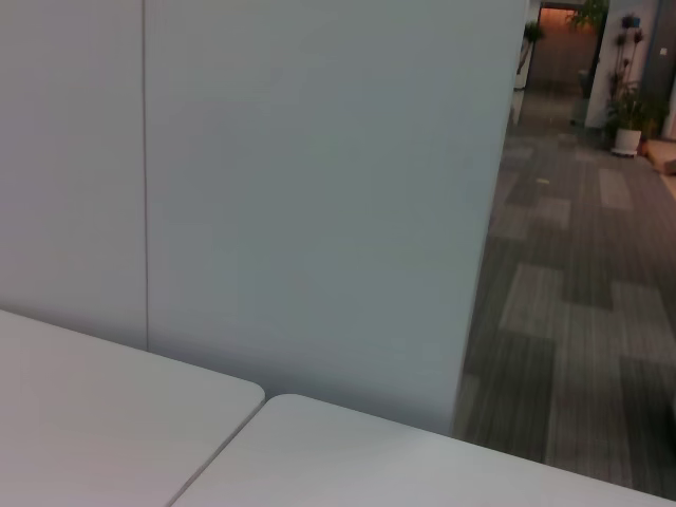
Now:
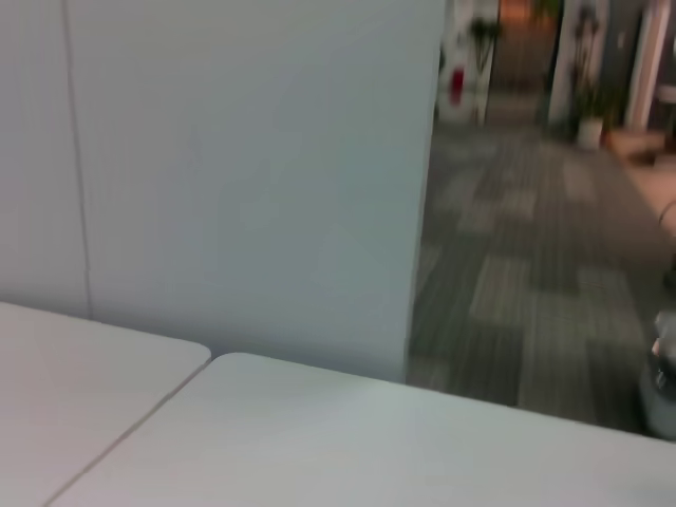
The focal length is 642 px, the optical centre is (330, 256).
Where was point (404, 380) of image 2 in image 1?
[452, 428]
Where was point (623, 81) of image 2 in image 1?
[664, 87]
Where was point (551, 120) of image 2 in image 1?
[588, 127]
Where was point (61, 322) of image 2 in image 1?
[122, 353]
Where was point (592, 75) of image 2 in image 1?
[632, 84]
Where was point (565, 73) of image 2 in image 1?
[604, 80]
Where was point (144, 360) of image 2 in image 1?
[202, 398]
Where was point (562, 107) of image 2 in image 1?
[600, 114]
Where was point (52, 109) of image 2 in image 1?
[121, 151]
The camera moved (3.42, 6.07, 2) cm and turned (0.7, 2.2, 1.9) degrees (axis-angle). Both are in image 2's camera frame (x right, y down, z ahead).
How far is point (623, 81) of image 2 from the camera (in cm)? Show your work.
In image 1: (664, 87)
Lens distortion: small
Corrected for the turn = (664, 87) rotated by (-0.7, -2.2, -1.9) degrees = (627, 88)
Disparity in y = 88 - 81 = 7 px, too small to triangulate
Depth by eye ≈ 561.6 cm
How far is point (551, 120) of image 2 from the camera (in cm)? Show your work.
In image 1: (588, 127)
Lens distortion: small
Corrected for the turn = (588, 127) rotated by (-0.7, -2.2, -1.9) degrees = (555, 129)
Disparity in y = 129 - 120 = 9 px, too small to triangulate
Depth by eye ≈ 654.9 cm
